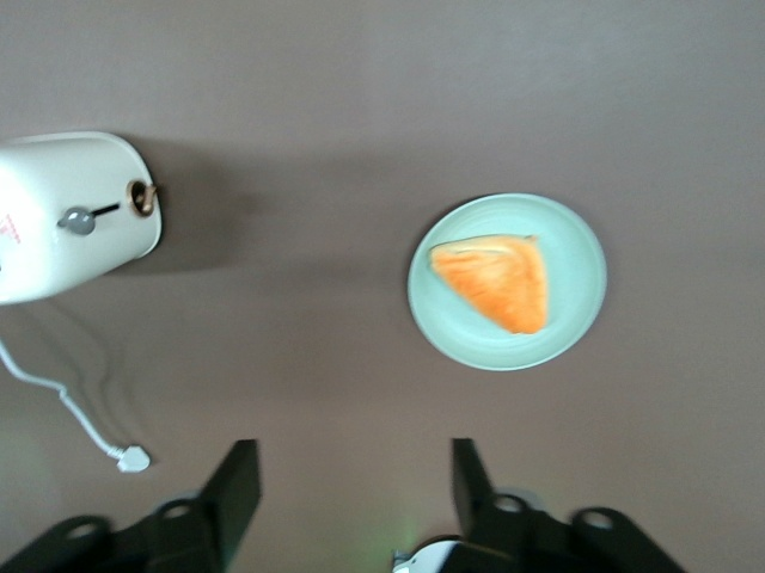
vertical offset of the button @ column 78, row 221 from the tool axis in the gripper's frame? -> 7.9 cm up.
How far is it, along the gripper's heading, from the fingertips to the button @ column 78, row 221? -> ~22.3 cm.
